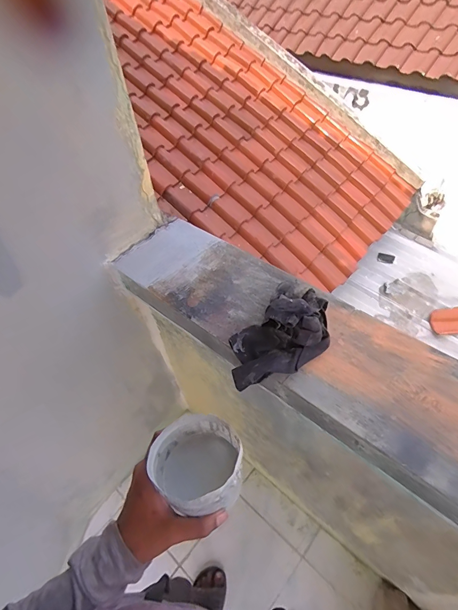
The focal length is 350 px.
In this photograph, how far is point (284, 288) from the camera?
0.672 meters

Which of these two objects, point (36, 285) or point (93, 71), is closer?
point (93, 71)

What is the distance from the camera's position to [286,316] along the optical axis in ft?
1.994

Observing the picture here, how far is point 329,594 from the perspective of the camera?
1.118 m

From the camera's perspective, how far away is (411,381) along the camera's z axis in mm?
581

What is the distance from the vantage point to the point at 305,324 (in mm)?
606

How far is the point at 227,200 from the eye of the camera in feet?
8.207

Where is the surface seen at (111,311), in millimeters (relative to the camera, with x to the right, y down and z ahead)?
(-333, 19, 981)

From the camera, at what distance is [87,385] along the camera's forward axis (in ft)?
3.670

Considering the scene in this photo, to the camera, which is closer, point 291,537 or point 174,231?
point 174,231

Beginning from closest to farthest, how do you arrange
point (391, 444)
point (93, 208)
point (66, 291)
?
point (391, 444)
point (93, 208)
point (66, 291)

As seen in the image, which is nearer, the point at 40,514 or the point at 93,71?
the point at 93,71

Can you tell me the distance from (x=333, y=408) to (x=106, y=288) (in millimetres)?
639

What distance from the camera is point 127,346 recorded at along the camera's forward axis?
1.097 m

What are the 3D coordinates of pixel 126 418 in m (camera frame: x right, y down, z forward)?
(-0.361, 0.398, 1.213)

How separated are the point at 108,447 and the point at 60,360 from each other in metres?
0.390

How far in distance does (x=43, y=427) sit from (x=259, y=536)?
0.837m

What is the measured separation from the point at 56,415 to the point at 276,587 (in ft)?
2.994

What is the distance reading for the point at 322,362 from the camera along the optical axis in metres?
0.610

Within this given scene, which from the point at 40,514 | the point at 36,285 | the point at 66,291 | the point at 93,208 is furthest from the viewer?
the point at 40,514

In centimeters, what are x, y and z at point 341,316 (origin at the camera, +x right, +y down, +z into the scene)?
(21.9, 2.3, 67.1)

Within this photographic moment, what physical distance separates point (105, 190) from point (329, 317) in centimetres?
50.1

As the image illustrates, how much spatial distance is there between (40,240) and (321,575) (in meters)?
1.320
